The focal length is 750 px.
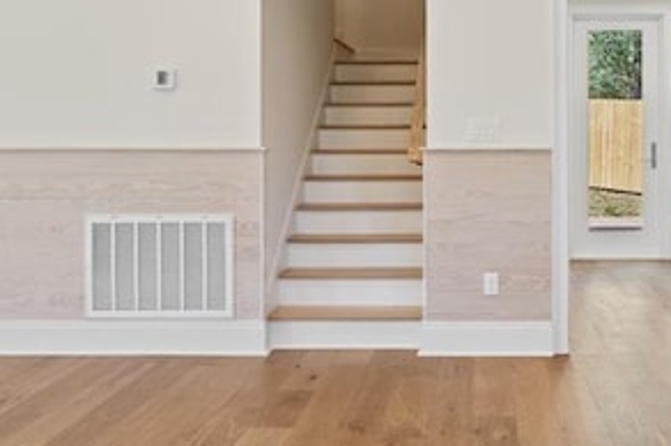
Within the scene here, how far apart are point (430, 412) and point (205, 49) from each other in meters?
2.26

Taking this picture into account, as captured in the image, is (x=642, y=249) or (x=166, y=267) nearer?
(x=166, y=267)

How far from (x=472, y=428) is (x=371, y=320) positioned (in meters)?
1.21

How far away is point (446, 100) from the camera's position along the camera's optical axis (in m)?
3.96

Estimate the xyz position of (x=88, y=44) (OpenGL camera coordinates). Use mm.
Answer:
(-1316, 990, -4306)

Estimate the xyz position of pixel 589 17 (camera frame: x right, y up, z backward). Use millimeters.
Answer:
(2231, 1808, -6186)

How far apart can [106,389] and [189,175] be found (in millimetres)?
1131

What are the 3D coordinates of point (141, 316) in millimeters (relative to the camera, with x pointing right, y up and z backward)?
(-1006, -473, -4412)

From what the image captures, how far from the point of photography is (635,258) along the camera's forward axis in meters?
6.39

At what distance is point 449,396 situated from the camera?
11.4ft

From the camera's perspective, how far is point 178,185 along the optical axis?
4317mm

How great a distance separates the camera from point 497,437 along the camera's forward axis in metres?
3.01

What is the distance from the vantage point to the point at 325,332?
4.30m

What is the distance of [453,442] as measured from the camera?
118 inches

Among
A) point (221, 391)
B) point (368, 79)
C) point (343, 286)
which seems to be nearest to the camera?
point (221, 391)

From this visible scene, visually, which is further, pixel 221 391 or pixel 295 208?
pixel 295 208

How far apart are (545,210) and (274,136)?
1.63 metres

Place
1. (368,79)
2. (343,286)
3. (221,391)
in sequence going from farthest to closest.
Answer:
1. (368,79)
2. (343,286)
3. (221,391)

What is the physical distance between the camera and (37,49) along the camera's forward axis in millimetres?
4365

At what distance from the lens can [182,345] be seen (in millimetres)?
4392

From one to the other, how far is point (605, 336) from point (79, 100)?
3230 mm

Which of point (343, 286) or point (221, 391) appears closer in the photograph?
point (221, 391)

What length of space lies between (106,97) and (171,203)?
0.68 metres
